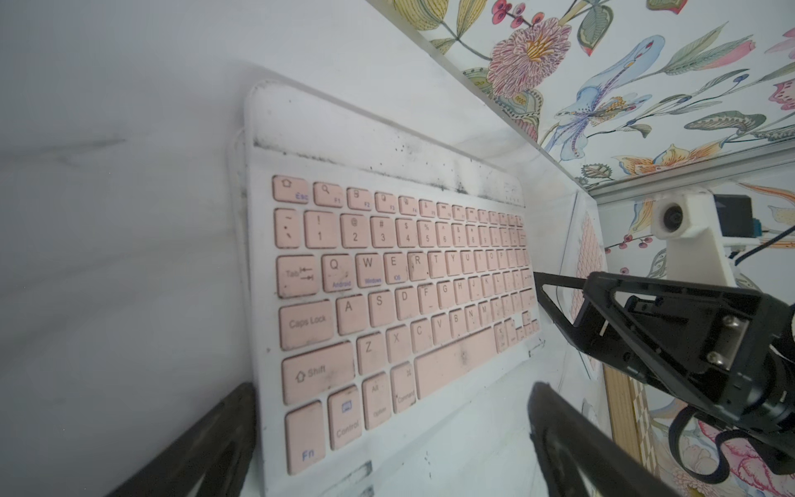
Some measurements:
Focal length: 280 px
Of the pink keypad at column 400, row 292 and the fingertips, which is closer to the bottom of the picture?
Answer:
the fingertips
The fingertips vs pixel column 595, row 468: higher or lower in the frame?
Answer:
higher
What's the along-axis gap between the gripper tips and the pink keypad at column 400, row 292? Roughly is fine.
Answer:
around 5 cm
